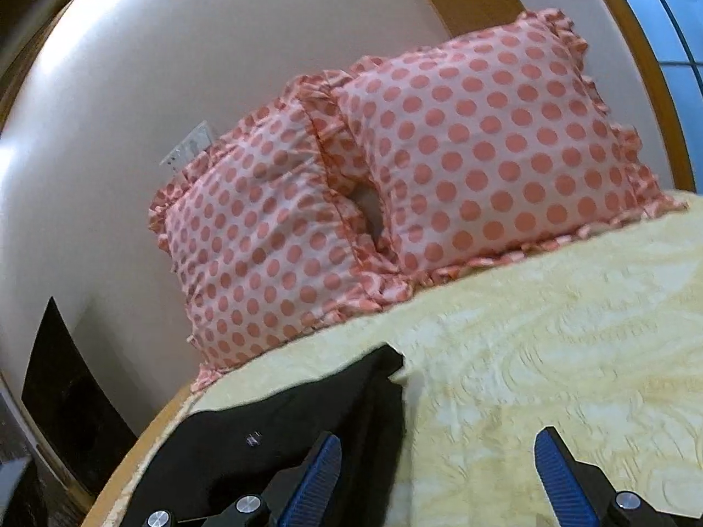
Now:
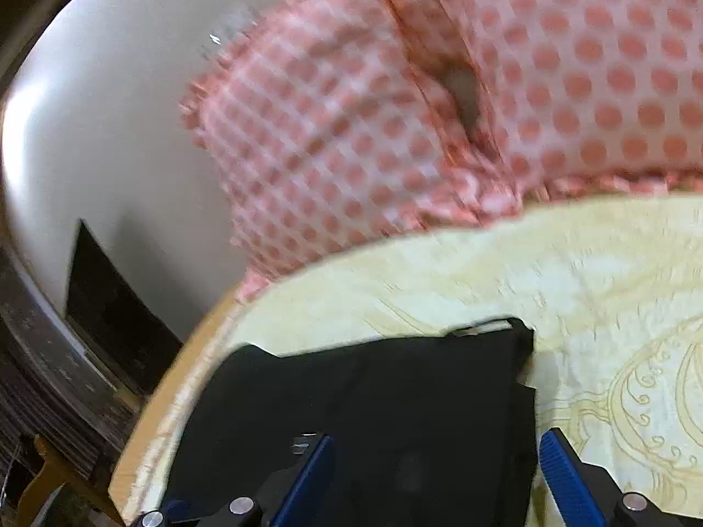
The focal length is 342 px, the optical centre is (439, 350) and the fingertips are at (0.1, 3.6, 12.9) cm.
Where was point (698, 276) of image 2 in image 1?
[530, 303]
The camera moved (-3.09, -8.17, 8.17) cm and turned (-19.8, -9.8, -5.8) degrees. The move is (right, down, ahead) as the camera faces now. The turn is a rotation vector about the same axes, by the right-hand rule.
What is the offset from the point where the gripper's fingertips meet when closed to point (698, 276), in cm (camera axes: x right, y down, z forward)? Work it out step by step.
Match in image 1: (530, 303)
Lens distortion: too large to triangulate
Depth ≈ 17.4 cm
Right of the camera ≈ 17.2 cm
Down from the camera ≈ -4.9 cm
Offset = (right, down, depth) − fingertips = (17.2, -4.9, 17.4) − (0.1, 3.6, 12.9) = (17.1, -8.5, 4.5) cm
Would the fingertips close on that exact spot? no
